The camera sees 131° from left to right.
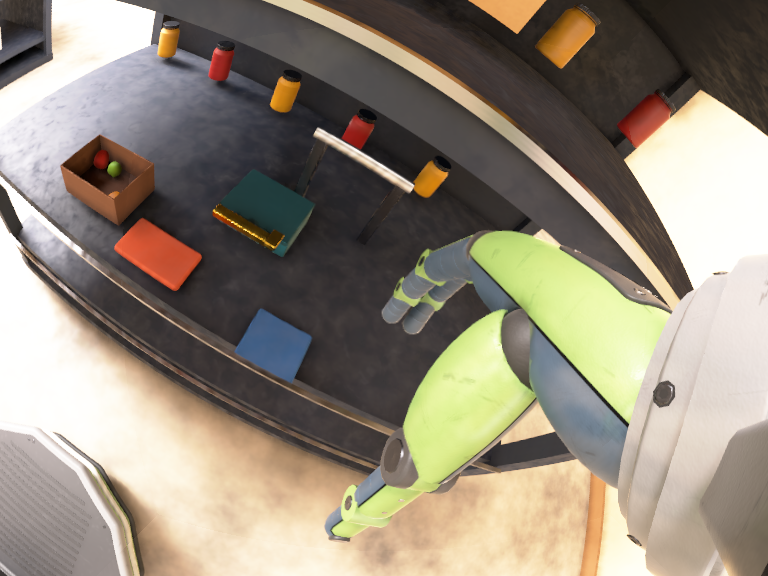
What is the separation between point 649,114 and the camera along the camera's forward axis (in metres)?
0.47

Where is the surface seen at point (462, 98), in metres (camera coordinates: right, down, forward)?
(0.039, -0.093, 0.143)

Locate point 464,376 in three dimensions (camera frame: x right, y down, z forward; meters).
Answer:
(0.020, 0.022, 0.080)

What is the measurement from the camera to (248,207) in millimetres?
595

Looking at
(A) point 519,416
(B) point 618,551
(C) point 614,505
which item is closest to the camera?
(A) point 519,416

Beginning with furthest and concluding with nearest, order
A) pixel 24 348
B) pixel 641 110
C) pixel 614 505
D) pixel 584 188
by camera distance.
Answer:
pixel 614 505 → pixel 24 348 → pixel 641 110 → pixel 584 188

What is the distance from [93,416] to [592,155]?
52.95 inches

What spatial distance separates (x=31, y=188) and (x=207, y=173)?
43.9cm

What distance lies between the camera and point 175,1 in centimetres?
13.8

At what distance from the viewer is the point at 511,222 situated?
1096 millimetres

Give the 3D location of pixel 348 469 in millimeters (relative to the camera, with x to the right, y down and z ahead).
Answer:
(-124, 632, 1044)

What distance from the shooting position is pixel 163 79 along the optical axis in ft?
2.40

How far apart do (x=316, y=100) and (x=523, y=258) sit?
107.1 cm

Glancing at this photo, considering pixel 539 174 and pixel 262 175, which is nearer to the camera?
pixel 539 174

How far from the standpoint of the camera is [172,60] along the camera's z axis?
2.601ft

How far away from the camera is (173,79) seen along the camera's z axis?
2.468 feet

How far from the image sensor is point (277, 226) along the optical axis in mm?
607

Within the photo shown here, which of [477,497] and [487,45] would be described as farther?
[477,497]

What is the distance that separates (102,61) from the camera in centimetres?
132.6

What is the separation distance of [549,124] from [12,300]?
1565 mm

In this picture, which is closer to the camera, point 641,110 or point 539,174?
point 539,174

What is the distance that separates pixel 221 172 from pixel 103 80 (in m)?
0.60

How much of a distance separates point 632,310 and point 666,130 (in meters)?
3.75
